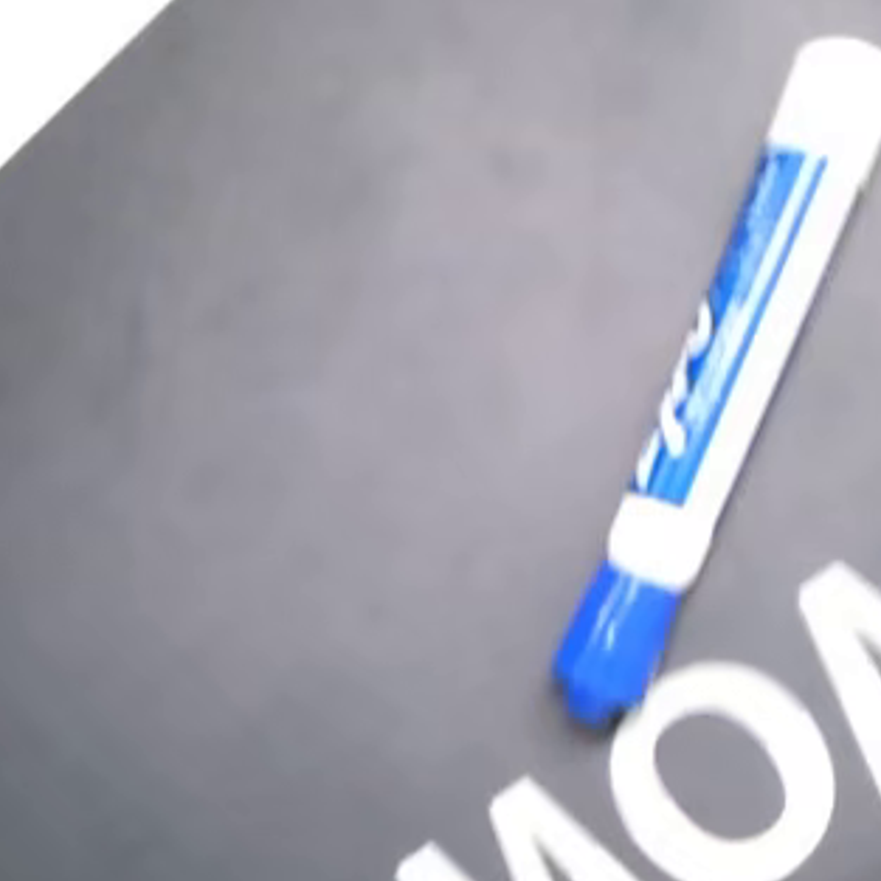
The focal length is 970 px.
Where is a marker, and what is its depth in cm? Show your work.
Pixel: (721, 389)
Endpoints: (588, 725), (861, 43)
Span in pixels = √((861 - 588)² + (725 - 43)²) = 735 px
Actual span ≈ 12.4 cm
Depth = focal length · actual span / span in pixels = 970 · 12.4 / 735 = 16.4 cm
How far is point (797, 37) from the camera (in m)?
0.18
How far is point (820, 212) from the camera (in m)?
0.17
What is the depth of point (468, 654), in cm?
19.3
